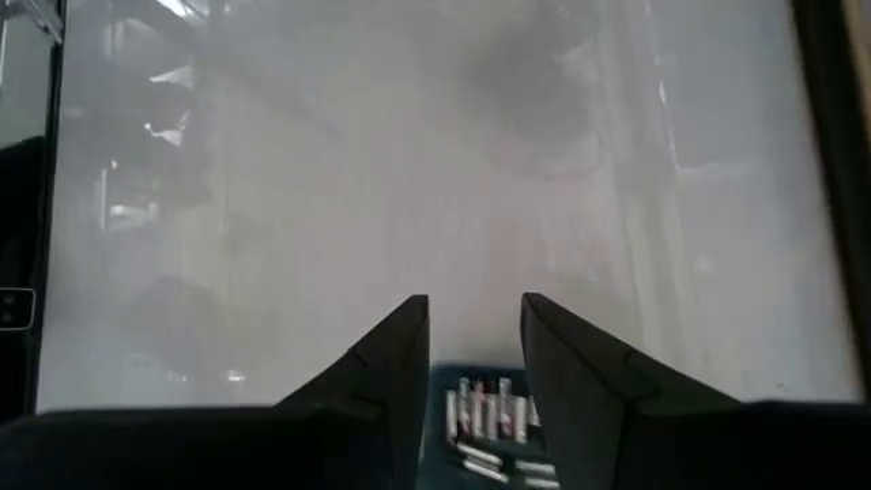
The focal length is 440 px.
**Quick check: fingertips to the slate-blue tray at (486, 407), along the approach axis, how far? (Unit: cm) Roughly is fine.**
16 cm forward.

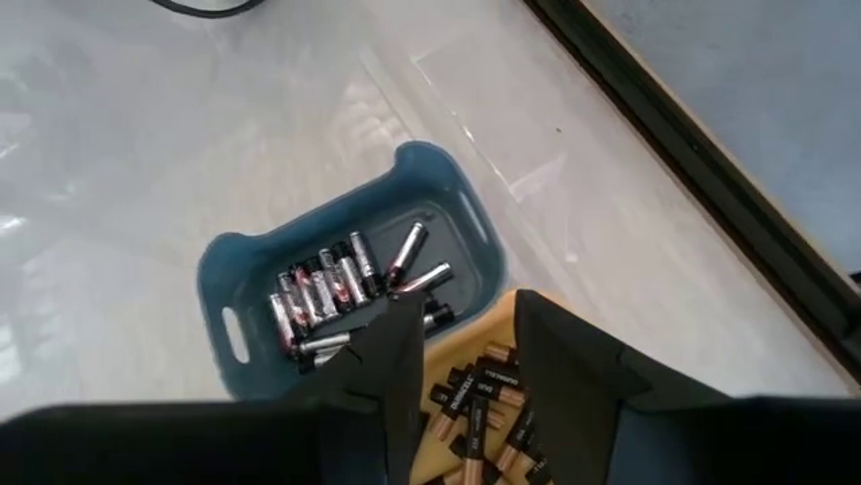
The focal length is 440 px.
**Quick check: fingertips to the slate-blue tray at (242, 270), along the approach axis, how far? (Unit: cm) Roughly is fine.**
15 cm forward.

